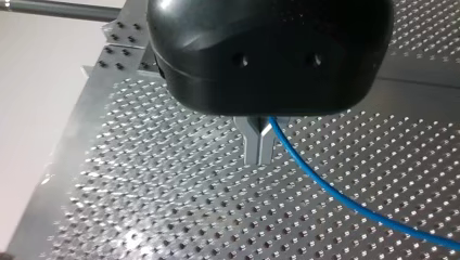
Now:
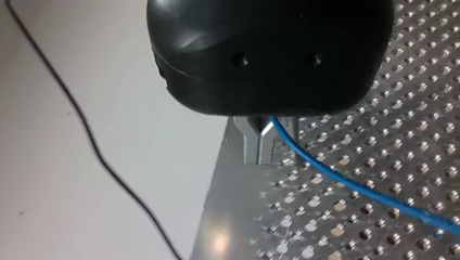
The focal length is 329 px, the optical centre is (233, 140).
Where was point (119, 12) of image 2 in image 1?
out of view
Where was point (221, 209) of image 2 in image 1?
out of view
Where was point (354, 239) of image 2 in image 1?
out of view
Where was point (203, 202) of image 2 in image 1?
out of view
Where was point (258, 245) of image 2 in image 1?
out of view
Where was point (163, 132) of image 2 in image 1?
out of view
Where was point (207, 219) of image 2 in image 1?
out of view
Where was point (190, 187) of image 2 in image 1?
out of view
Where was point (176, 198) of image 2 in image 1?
out of view
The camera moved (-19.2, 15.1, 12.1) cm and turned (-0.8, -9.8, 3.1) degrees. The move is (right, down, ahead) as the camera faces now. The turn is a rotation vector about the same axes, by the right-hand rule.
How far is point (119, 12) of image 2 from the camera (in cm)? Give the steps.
Match in image 1: out of view, so can't triangulate
Depth by eye ≈ 47.5 cm
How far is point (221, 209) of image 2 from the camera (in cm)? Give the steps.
Match in image 1: out of view, so can't triangulate
Depth by eye ≈ 28.6 cm
